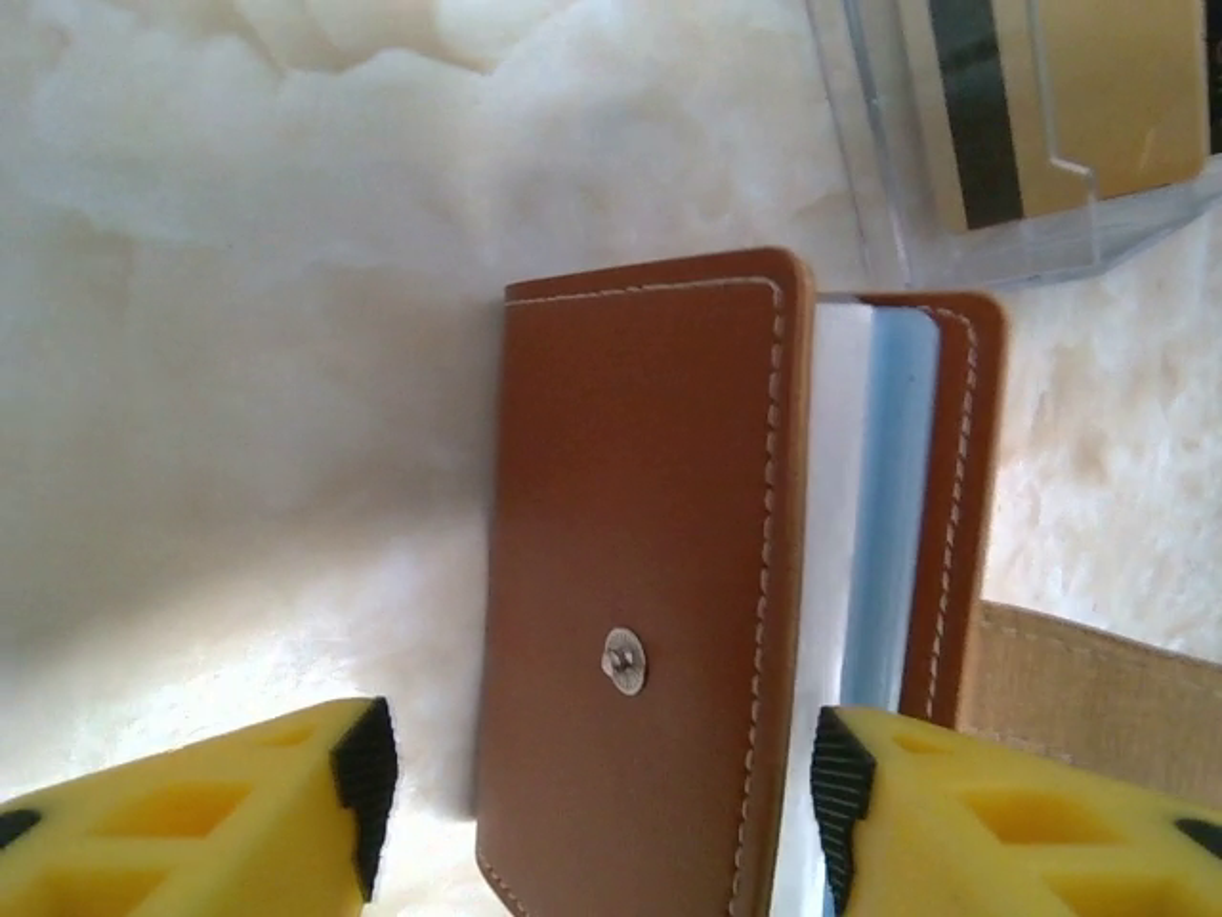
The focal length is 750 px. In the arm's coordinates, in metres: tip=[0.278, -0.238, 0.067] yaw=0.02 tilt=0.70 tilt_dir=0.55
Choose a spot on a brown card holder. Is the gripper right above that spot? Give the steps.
Brown card holder: at (640, 574)
Going straight down, the gripper lands at: (431, 622)
Offset right in the image: about 0.011 m
Offset up in the image: about 0.018 m
Image right, in the arm's axes = (cos(yaw), sin(yaw)) = (cos(0.02), sin(0.02)) = (1.000, 0.020)
Image up, in the arm's axes = (-sin(yaw), cos(yaw)) = (-0.020, 1.000)
Move = offset right * image right + offset up * image up = 0.011 * (1.000, 0.020) + 0.018 * (-0.020, 1.000) = (0.011, 0.018) m
New position = tip + move = (0.278, -0.238) + (0.011, 0.018) = (0.289, -0.220) m
Distance to move = sqrt(0.011^2 + 0.018^2) = 0.021 m
Lined up (within 0.02 m)? 0.021 >= 0.02, so no
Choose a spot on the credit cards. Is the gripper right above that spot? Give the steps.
Credit cards: at (1068, 96)
Going straight down, the gripper lands at: (431, 622)
Offset right in the image: about 0.128 m
Offset up in the image: about 0.104 m
Image right, in the arm's axes = (cos(yaw), sin(yaw)) = (cos(0.02), sin(0.02)) = (1.000, 0.020)
Image up, in the arm's axes = (-sin(yaw), cos(yaw)) = (-0.020, 1.000)
Move = offset right * image right + offset up * image up = 0.128 * (1.000, 0.020) + 0.104 * (-0.020, 1.000) = (0.126, 0.107) m
New position = tip + move = (0.278, -0.238) + (0.126, 0.107) = (0.404, -0.131) m
Distance to move = sqrt(0.126^2 + 0.107^2) = 0.165 m
Lined up (within 0.02 m)? 0.165 >= 0.02, so no
